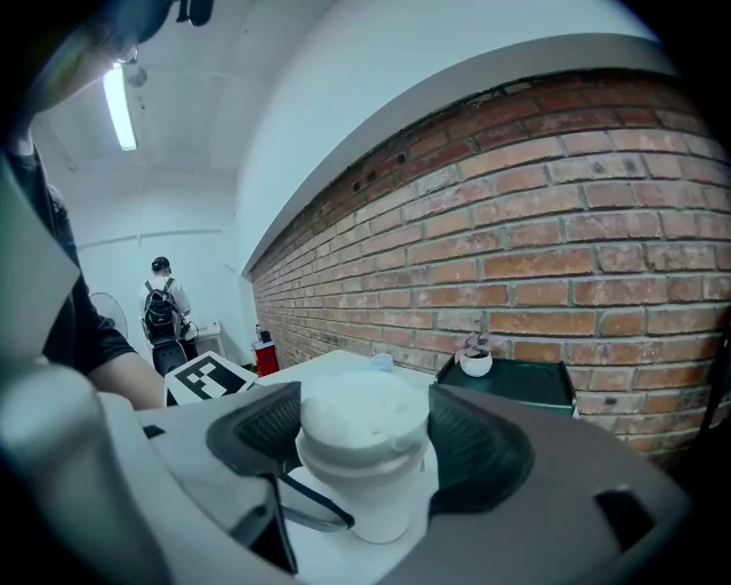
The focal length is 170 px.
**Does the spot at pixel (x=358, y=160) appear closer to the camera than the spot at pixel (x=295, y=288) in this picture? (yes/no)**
yes

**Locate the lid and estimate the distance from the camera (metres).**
(x=362, y=418), 0.073 m

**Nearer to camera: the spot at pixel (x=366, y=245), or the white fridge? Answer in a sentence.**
I can't find the white fridge in this picture.

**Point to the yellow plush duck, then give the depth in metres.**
No yellow plush duck in view, so I can't say.

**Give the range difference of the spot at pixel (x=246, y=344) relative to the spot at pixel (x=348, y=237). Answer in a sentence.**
The gap is 1.464 m.

